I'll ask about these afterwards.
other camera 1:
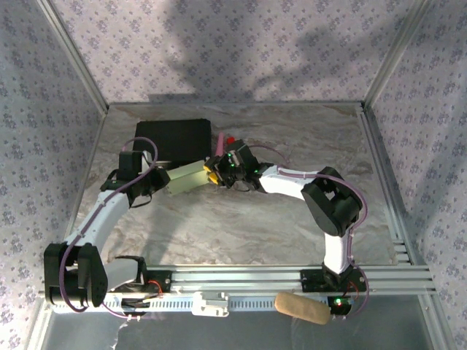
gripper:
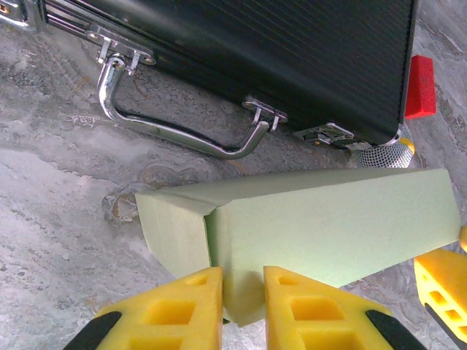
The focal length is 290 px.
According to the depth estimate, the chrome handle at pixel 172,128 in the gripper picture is 0.180m from the camera.
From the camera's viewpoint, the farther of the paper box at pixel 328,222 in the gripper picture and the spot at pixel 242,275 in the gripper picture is the paper box at pixel 328,222 in the gripper picture.
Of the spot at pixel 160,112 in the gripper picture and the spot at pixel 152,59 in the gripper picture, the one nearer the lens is the spot at pixel 152,59 in the gripper picture.
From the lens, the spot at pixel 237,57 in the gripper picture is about 0.149m away.
